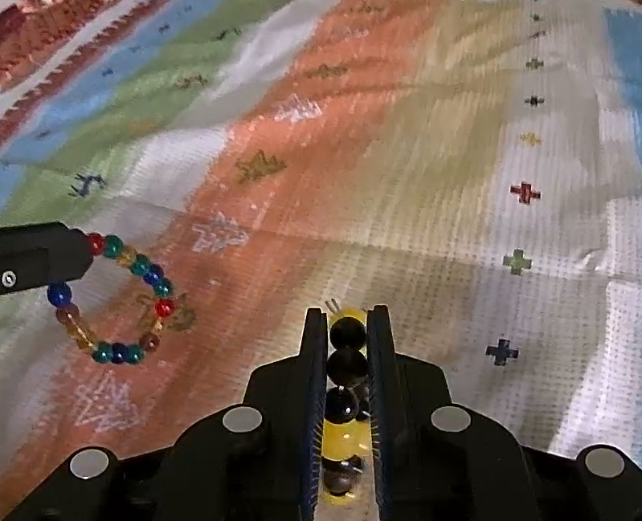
Prompt: Tell me how far into the scene the surface at (316,237) sits, measured from the camera. Answer in a sentence.
Response: I'd estimate 308 millimetres.

Prompt: Tell me the distance from the viewpoint to the surface at (560,213). Tell me briefly.
Response: Close to 279 millimetres.

Prompt: Looking at this photo, what's the depth of the surface at (161,18)? Tell me briefly.
Response: Close to 601 millimetres.

Prompt: What's the camera's distance to the surface at (163,25)? Tell me briefly.
Response: Looks like 583 millimetres.

